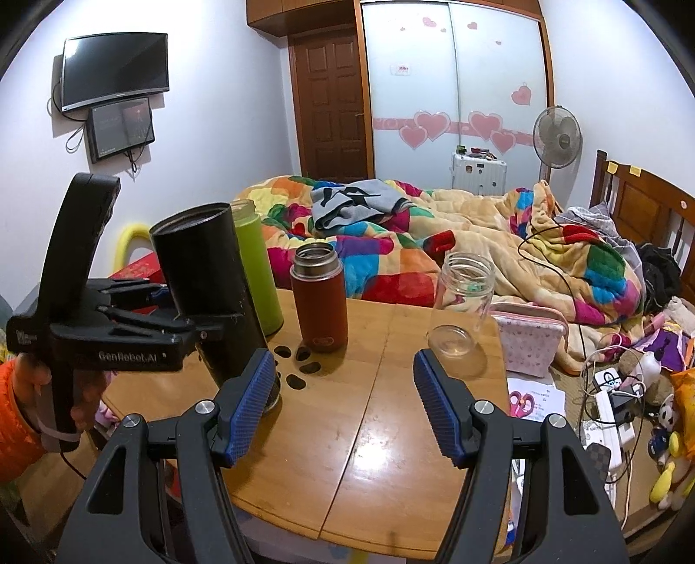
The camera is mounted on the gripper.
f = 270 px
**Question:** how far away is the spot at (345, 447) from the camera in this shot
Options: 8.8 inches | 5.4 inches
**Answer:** 8.8 inches

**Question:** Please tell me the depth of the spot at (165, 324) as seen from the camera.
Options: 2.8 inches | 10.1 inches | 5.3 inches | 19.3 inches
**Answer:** 5.3 inches

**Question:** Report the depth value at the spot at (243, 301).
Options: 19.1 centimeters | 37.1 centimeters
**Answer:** 19.1 centimeters

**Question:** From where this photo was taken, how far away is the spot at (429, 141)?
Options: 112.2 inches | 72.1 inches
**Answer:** 72.1 inches

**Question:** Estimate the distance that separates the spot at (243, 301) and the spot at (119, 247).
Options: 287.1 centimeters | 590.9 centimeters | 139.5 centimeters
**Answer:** 139.5 centimeters

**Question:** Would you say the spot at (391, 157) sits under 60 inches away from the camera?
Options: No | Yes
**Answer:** No

